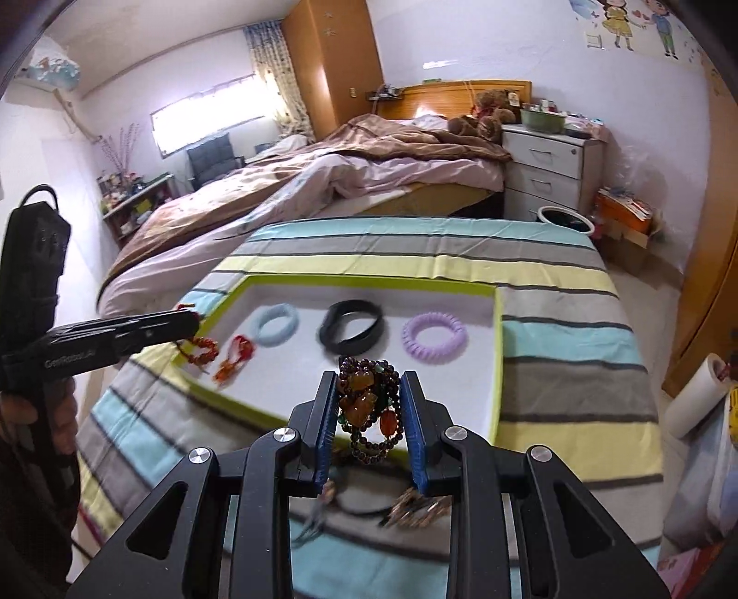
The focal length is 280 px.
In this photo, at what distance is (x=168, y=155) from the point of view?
1.958 meters

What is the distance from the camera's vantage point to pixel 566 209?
0.900 meters

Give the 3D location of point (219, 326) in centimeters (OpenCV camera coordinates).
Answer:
(-16.4, 2.0, 28.7)

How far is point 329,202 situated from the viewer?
875 millimetres

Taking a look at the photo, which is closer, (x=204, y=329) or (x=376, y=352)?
(x=376, y=352)

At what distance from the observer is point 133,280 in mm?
588

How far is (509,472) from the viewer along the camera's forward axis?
0.204ft

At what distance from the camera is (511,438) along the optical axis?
0.160m

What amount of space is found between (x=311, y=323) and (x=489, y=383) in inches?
7.01

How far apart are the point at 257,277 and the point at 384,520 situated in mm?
288

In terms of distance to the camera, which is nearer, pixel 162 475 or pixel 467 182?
pixel 162 475

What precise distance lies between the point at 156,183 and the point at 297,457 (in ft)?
9.105

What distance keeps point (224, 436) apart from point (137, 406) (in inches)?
5.61

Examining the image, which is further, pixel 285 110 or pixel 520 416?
pixel 285 110

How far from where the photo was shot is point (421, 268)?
0.328m

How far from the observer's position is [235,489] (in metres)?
0.062

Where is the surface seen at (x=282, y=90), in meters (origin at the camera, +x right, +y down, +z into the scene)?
(-0.842, -2.196, 2.122)
